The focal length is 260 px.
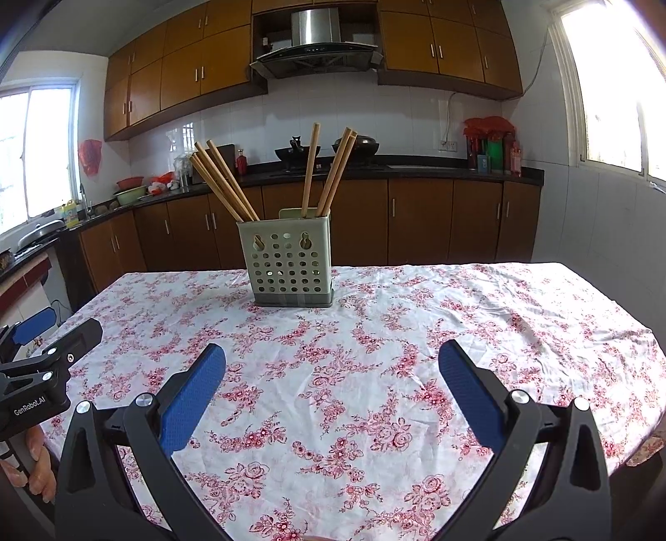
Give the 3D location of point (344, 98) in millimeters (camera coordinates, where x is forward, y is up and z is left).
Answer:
(1691, 1353, -96)

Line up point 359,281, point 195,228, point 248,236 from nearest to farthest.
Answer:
point 248,236 → point 359,281 → point 195,228

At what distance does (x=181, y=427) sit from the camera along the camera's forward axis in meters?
0.064

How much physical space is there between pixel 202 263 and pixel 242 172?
0.790 meters

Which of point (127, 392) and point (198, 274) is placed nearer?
point (127, 392)

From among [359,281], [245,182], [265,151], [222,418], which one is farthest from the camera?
[265,151]

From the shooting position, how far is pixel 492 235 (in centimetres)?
149.5

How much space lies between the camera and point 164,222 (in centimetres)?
157.3

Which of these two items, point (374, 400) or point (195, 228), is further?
point (195, 228)

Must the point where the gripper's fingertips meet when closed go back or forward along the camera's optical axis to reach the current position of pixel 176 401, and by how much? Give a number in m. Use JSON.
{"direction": "back", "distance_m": 0.063}

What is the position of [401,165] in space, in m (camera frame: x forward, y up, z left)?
(1.881, 0.840, -0.545)

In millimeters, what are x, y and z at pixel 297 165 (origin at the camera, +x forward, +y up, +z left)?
(1628, 709, 238)

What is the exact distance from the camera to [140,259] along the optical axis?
5.492 feet

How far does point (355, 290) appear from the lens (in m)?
0.441

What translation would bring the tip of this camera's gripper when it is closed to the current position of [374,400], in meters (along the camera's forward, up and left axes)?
(0.103, -0.094, -0.040)

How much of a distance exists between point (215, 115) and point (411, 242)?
75.74 inches

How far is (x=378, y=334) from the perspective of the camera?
329mm

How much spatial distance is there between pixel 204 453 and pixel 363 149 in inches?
66.36

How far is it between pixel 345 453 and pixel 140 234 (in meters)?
2.165

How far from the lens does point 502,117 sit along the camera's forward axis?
151.4 centimetres

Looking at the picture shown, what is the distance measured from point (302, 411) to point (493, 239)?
1743 mm

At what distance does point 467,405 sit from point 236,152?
2.250 meters

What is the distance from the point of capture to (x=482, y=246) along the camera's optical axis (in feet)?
5.027

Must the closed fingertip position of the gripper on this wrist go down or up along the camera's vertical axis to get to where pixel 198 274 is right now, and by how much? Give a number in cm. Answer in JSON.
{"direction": "up", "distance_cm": 2.8}

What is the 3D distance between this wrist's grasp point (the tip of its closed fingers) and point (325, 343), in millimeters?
198

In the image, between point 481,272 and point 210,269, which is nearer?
point 481,272

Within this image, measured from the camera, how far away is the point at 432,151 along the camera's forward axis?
71.52 inches
